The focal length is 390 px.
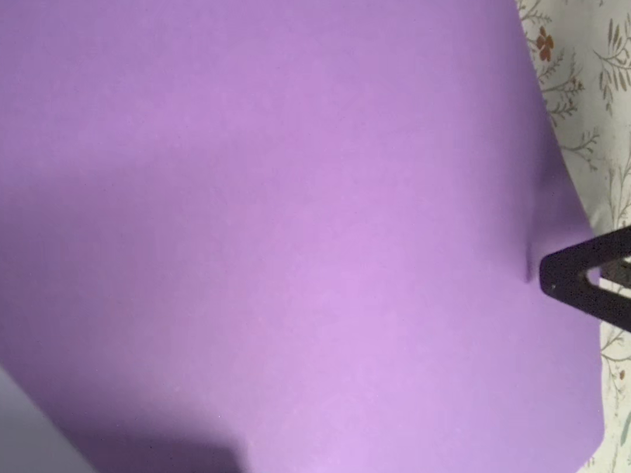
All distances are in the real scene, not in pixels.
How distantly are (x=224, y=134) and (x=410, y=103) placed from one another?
64mm

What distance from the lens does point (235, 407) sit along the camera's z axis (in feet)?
0.292

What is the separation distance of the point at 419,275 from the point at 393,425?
0.044 metres

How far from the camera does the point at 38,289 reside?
62mm

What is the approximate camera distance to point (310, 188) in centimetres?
9.9

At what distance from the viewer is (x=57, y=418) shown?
0.213 feet

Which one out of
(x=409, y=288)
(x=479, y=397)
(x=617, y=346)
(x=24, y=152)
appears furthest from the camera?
(x=617, y=346)

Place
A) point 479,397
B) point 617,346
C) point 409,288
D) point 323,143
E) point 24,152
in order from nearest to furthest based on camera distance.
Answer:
point 24,152, point 323,143, point 409,288, point 479,397, point 617,346

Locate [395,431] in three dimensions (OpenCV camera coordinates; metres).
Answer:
(0.024, 0.056, 0.122)

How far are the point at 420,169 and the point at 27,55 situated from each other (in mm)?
104

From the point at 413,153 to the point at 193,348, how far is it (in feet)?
0.275

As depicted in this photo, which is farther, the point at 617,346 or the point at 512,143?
the point at 617,346

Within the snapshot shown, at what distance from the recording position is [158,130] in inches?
2.92

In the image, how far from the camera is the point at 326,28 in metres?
0.103

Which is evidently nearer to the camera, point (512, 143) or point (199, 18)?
point (199, 18)

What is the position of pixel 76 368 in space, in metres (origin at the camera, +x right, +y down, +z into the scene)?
(-0.046, 0.024, 0.067)

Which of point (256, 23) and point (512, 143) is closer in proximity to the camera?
point (256, 23)

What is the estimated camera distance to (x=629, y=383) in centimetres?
27.2

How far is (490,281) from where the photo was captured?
158 mm

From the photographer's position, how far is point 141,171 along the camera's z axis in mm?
73

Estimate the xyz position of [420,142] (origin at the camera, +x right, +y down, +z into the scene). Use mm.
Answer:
(30, -26, 129)

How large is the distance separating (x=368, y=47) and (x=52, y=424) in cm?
11.3

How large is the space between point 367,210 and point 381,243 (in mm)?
10
